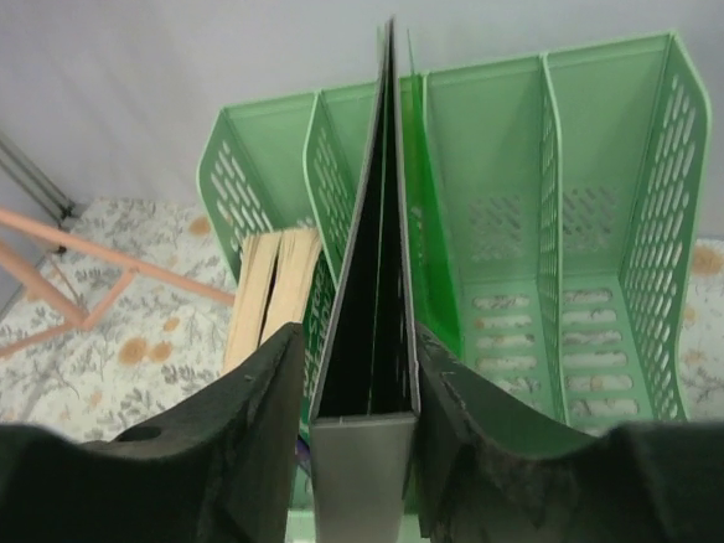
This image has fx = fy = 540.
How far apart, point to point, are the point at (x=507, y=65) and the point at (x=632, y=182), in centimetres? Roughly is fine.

16 centimetres

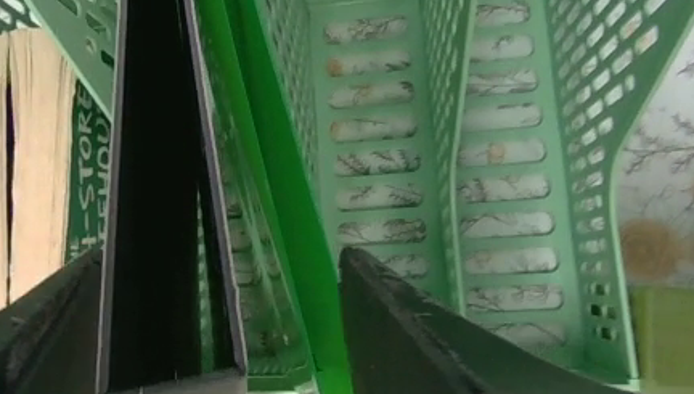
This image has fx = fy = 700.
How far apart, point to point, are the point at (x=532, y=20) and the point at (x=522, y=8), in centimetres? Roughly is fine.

1 centimetre

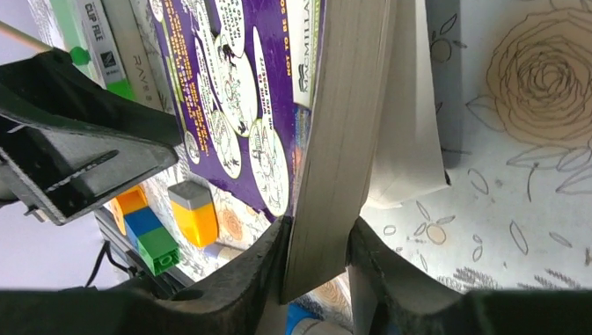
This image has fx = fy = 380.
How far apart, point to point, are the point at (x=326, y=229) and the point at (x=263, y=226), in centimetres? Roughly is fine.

16 centimetres

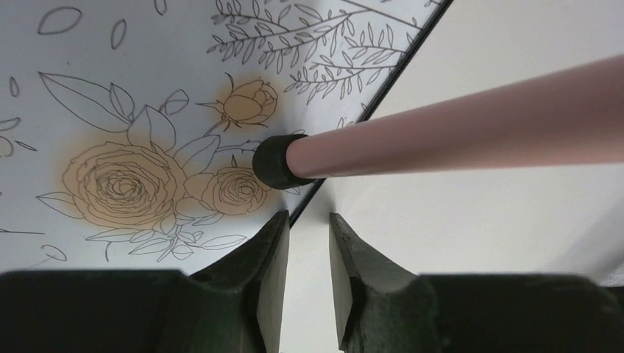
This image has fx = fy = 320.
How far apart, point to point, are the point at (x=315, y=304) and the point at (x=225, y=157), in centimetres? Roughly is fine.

12 centimetres

